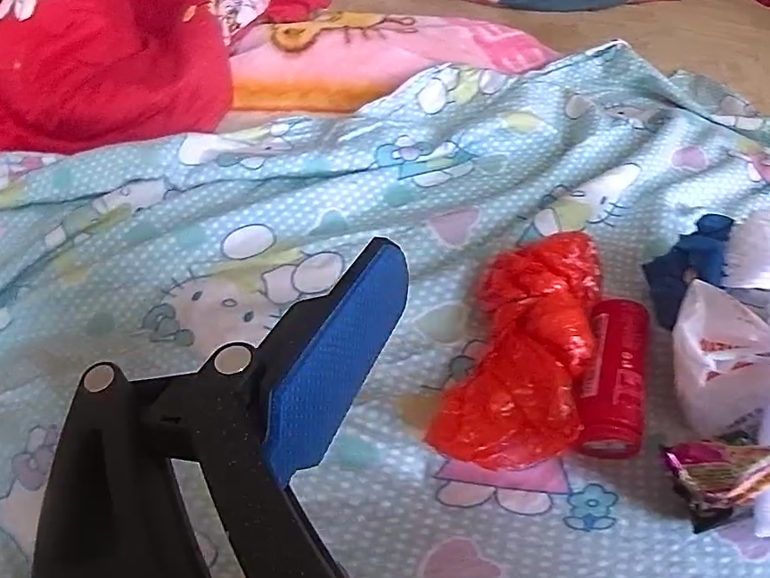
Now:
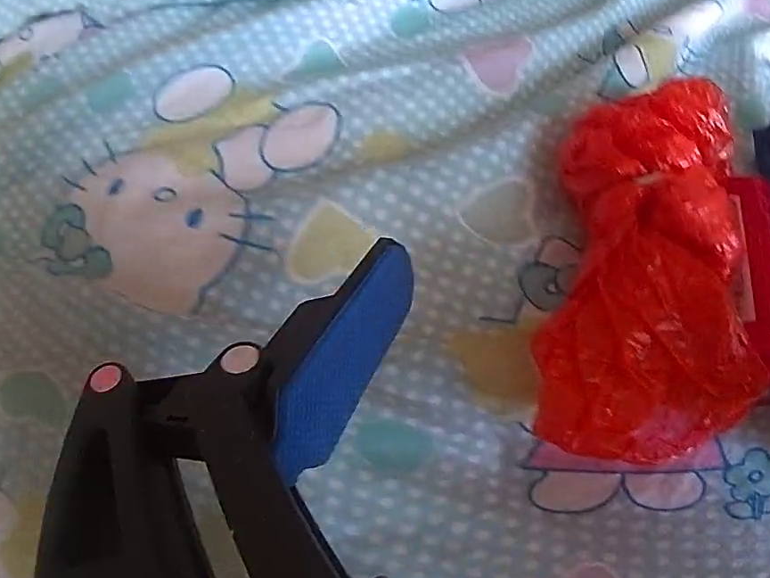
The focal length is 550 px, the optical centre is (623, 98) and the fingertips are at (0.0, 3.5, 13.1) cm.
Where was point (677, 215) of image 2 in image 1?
[538, 323]
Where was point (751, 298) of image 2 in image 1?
[597, 381]
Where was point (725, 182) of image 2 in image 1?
[594, 303]
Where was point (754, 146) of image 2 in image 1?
[644, 276]
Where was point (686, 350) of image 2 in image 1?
[533, 407]
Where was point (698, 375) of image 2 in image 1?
[537, 423]
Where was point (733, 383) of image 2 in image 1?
[557, 428]
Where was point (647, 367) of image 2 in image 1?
[506, 415]
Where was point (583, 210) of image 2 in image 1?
[492, 322]
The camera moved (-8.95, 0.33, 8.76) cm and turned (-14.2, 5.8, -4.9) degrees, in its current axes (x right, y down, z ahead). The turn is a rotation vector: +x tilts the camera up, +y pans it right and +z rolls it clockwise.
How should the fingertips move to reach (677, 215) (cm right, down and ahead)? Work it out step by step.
Match in image 1: (538, 323)
Lens distortion: significant, but it mostly cancels in the depth
Without the rotation = (538, 323) rotated by (14.2, -5.8, 4.9) degrees = (475, 169)
Shift in x = 475 - 677 = -202 px
Pixels from centre = 475 - 623 = -148 px
Depth = (focal length * move right - pixels from centre * move ahead) / shift = (550 * (-8.95) - (-148) * 8.76) / (-202) = (-4922.5 - (-1296.48)) / (-202) = -3626.02 / (-202) = 18.0 cm
Right of the camera = (x - centre x) * depth / focal length = (677 - 623) * 18.0 / 550 = 1.8 cm
Down from the camera = (y - centre y) * depth / focal length = (215 - 98) * 18.0 / 550 = 3.8 cm
From the fingertips = (right, down, depth) - fingertips = (1.8, 3.8, 18.0) - (0.0, 3.5, 13.1) = (1.8, 0.3, 4.9) cm
If I closed now, would that point be between the fingertips? no
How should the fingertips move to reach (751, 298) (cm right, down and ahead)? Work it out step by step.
Match in image 1: (597, 381)
Lens distortion: significant, but it mostly cancels in the depth
Without the rotation = (597, 381) rotated by (14.2, -5.8, 4.9) degrees = (528, 222)
Shift in x = 528 - 751 = -223 px
Pixels from centre = 528 - 623 = -95 px
Depth = (focal length * move right - pixels from centre * move ahead) / shift = (550 * (-8.95) - (-95) * 8.76) / (-223) = (-4922.5 - (-832.2)) / (-223) = -4090.3 / (-223) = 18.3 cm
Right of the camera: about 4.6 cm
Down from the camera: about 7.1 cm
From the fingertips = (right, down, depth) - fingertips = (4.6, 7.1, 18.3) - (0.0, 3.5, 13.1) = (4.6, 3.6, 5.2) cm
If I closed now, would that point be between the fingertips? no
